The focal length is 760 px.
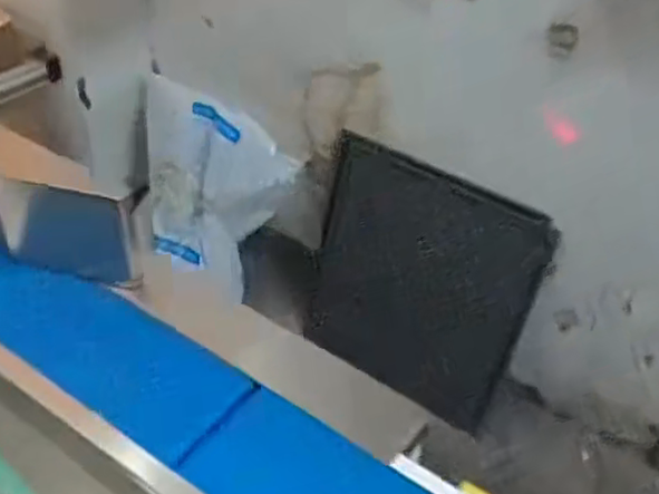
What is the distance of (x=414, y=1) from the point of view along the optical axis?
5.121ft

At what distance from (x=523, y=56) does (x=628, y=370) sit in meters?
0.647

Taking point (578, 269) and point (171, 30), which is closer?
point (578, 269)

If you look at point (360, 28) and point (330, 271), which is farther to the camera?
point (330, 271)

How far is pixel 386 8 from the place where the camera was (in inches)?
63.36

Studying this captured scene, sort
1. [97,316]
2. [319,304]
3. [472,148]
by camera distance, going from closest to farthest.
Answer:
1. [97,316]
2. [472,148]
3. [319,304]

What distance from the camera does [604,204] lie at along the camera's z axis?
4.600ft

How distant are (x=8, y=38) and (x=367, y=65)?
775 mm

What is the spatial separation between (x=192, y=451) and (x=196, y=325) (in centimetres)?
101.3

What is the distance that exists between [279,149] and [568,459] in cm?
97.3

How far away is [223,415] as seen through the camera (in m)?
0.901

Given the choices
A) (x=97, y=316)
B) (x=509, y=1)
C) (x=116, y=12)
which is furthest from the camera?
(x=116, y=12)

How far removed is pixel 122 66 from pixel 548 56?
1.014 meters

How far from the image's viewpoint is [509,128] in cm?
149.3

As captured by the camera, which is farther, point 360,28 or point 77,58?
point 77,58

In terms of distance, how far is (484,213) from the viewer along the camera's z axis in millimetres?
1632

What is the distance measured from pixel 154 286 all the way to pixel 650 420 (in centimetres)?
115.3

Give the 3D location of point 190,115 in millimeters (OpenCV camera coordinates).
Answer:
(-342, -322, 1858)

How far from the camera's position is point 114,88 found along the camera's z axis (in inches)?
72.77

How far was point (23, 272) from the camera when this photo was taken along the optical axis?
102.4 centimetres

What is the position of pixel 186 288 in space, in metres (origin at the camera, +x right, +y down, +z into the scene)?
(-0.356, 0.103, 1.887)

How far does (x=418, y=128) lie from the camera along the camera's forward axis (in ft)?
5.389

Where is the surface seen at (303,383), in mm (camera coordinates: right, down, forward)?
(-62, 330, 1831)
